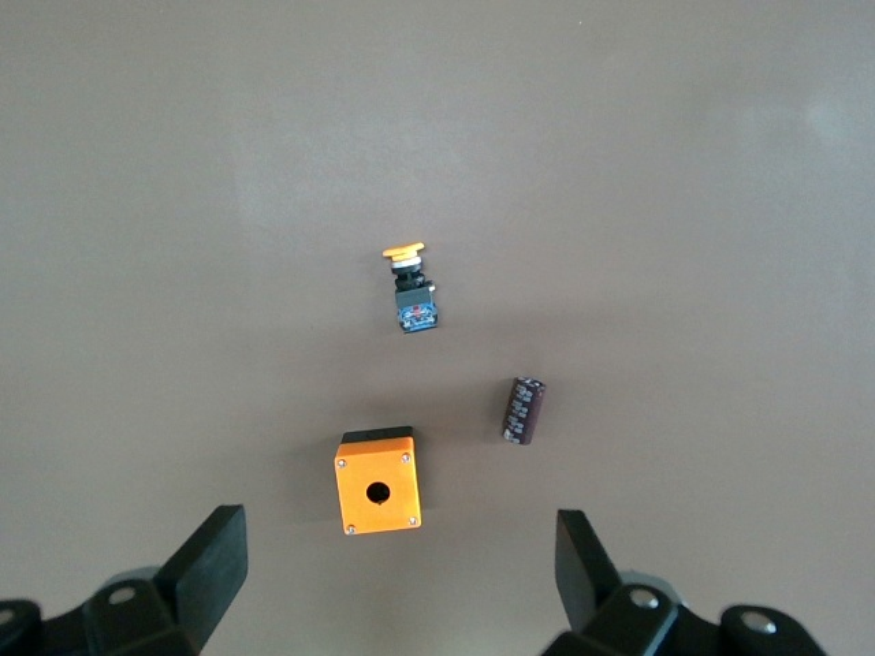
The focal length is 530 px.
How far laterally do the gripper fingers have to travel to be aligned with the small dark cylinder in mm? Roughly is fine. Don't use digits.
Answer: ninety-four millimetres to the right
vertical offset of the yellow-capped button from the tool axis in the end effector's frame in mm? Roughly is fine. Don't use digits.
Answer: sixty-one millimetres up
